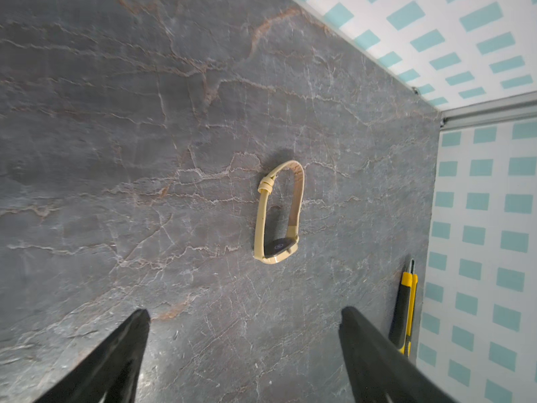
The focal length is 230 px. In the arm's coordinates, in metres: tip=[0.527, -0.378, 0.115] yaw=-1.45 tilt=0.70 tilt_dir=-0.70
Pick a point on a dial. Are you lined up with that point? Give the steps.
Dial: at (278, 247)
Where the gripper would land, going straight down: (179, 262)
Error right in the image ≈ 0.082 m
Error up in the image ≈ 0.005 m
Image right, in the arm's axes = (cos(yaw), sin(yaw)) = (cos(-1.45), sin(-1.45)) = (0.121, -0.993)
Image up, in the arm's axes = (-sin(yaw), cos(yaw)) = (0.993, 0.121)
Move = error right · image right + error up · image up = 0.082 · (0.121, -0.993) + 0.005 · (0.993, 0.121) = (0.015, -0.081) m
Goal = tip + move = (0.527, -0.378) + (0.015, -0.081) = (0.542, -0.459) m
Length of the move = √(0.015² + (-0.081)²) = 0.082 m
Lined up (within 0.02 m)? 0.082 ≥ 0.02, so no
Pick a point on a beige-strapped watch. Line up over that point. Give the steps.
Beige-strapped watch: at (297, 195)
Where the gripper would land, going straight down: (179, 262)
Error right in the image ≈ 0.109 m
Error up in the image ≈ 0.049 m
Image right, in the arm's axes = (cos(yaw), sin(yaw)) = (cos(-1.45), sin(-1.45)) = (0.121, -0.993)
Image up, in the arm's axes = (-sin(yaw), cos(yaw)) = (0.993, 0.121)
Move = error right · image right + error up · image up = 0.109 · (0.121, -0.993) + 0.049 · (0.993, 0.121) = (0.062, -0.102) m
Goal = tip + move = (0.527, -0.378) + (0.062, -0.102) = (0.589, -0.480) m
Length of the move = √(0.062² + (-0.102)²) = 0.119 m
Already lined up (within 0.02 m)? 0.119 ≥ 0.02, so no
